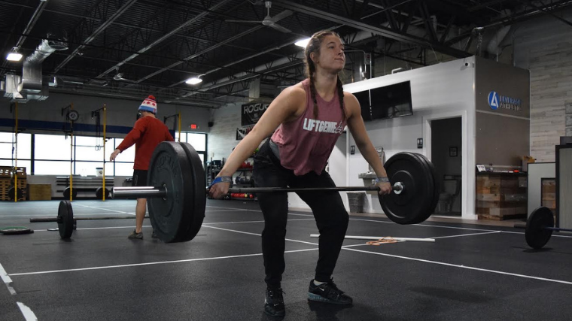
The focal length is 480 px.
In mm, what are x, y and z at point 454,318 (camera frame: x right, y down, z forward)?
(639, 597, 1800)

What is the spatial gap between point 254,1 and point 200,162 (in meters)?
5.73

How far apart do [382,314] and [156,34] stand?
9.48 metres

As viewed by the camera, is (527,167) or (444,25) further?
(444,25)

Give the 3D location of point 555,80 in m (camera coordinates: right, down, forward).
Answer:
(4.29, -1.28, 7.58)

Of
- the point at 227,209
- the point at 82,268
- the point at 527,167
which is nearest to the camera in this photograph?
the point at 82,268

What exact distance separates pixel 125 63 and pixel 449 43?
25.3 feet

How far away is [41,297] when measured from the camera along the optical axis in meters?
2.06

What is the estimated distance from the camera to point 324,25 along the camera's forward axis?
30.7 feet

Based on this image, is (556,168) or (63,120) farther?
(63,120)

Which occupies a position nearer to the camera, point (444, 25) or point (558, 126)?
point (558, 126)

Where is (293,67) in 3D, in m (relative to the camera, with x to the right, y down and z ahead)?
(0.21, -2.45, 12.49)

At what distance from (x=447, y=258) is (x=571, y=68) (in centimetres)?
585

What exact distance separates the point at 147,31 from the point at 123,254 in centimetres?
767

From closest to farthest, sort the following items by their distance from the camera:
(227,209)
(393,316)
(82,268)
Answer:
(393,316), (82,268), (227,209)

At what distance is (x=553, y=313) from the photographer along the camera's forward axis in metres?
1.86

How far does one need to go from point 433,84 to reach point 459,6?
5.93 feet

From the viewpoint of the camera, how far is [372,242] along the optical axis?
157 inches

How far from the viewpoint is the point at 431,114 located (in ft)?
24.4

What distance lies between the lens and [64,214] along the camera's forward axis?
3.92 metres

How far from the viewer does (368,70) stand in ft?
31.6

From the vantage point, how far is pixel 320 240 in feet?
6.70

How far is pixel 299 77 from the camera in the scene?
13.3 m
